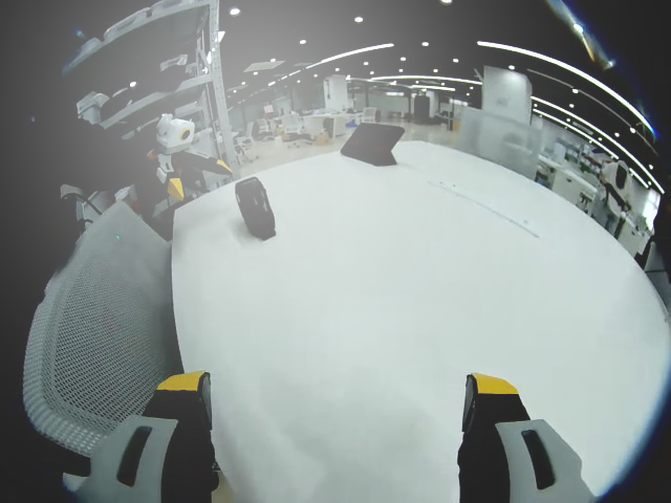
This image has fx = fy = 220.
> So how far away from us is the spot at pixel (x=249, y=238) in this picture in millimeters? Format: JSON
{"value_mm": 338}
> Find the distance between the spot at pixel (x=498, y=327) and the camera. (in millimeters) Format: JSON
{"value_mm": 185}
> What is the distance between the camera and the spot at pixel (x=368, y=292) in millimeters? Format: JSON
{"value_mm": 239}
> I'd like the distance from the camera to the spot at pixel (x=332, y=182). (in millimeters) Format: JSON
{"value_mm": 468}
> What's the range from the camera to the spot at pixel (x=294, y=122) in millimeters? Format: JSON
{"value_mm": 3792}
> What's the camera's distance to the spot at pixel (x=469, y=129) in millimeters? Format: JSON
{"value_mm": 831}
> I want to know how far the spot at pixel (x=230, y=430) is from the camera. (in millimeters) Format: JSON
{"value_mm": 134}
